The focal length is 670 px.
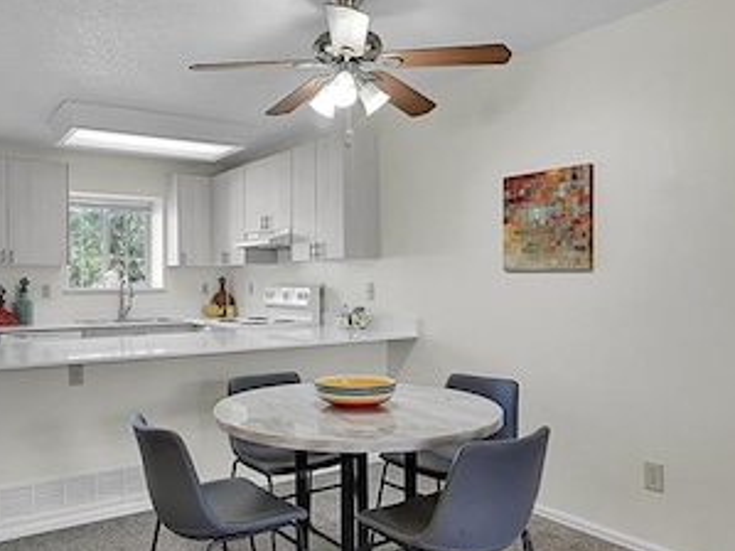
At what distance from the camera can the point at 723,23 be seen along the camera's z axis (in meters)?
2.91

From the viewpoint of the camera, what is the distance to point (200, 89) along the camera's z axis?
402 centimetres

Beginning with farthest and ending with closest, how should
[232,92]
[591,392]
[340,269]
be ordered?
[340,269] → [232,92] → [591,392]

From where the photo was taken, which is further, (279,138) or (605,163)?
(279,138)

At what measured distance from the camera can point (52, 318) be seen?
5588mm

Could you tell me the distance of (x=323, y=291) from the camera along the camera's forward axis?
5.25m

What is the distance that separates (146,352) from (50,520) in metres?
0.95

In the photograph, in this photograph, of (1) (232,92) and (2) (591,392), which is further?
(1) (232,92)

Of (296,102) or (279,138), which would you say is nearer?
(296,102)

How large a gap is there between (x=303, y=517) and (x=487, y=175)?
2344mm

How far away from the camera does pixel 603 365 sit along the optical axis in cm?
336

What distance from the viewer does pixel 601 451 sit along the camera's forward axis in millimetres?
3364

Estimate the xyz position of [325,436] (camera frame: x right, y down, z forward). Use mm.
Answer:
(-140, 492, 2039)

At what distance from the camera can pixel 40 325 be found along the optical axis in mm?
5252

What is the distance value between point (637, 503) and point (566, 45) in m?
2.22

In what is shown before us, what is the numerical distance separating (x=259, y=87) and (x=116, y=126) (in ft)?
3.71

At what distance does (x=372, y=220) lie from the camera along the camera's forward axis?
4.64m

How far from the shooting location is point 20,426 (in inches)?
123

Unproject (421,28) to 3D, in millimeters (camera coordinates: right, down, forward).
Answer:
(229, -1149, 3171)

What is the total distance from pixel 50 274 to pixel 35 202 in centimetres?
64

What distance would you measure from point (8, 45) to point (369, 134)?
2340 millimetres

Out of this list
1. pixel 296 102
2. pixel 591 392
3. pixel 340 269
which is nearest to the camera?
pixel 296 102

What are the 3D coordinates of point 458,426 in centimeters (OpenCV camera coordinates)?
(28, 49, 221)
